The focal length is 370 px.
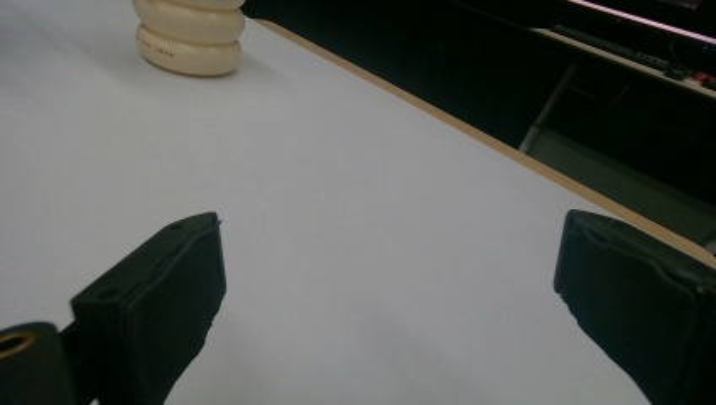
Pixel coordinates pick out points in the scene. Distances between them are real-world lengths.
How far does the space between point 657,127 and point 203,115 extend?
5.701 feet

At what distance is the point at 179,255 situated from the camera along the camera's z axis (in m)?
0.07

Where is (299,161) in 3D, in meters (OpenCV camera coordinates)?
(-0.047, -0.034, 0.300)

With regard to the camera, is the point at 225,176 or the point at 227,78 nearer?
the point at 225,176

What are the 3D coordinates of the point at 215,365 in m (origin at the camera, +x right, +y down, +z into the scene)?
(-0.060, 0.069, 0.154)

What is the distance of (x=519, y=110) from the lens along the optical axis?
5.213 ft

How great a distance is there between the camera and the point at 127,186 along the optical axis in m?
0.22

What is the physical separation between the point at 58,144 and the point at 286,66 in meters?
0.29

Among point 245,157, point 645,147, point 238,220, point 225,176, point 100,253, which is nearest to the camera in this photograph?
point 100,253

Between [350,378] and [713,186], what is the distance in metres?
1.84

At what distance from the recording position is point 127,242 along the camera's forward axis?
19.1 cm

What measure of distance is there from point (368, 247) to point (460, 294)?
0.06 meters

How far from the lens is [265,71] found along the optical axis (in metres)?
0.44

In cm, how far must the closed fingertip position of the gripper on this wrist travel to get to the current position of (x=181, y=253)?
6.0

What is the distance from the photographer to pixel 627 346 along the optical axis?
0.07 meters

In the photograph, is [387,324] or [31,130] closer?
[387,324]

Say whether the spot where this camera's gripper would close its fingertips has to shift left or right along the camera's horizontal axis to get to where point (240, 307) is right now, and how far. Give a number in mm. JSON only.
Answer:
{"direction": "left", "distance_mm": 66}

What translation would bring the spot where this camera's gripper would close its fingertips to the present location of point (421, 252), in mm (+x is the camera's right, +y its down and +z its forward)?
(35, 27, 137)

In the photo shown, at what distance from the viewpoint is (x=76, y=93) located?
0.951ft

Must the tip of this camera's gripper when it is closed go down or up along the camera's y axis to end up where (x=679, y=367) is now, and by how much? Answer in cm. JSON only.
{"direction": "down", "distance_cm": 2.1}

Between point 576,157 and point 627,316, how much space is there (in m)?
1.77

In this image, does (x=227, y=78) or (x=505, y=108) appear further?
(x=505, y=108)

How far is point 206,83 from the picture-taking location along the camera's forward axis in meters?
0.37

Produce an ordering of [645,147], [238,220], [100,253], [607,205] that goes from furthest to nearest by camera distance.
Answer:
1. [645,147]
2. [607,205]
3. [238,220]
4. [100,253]

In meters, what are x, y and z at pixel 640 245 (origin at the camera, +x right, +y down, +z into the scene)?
(0.055, 0.008, 0.070)

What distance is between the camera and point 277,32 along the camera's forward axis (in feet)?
2.01

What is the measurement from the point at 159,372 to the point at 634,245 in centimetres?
9.1
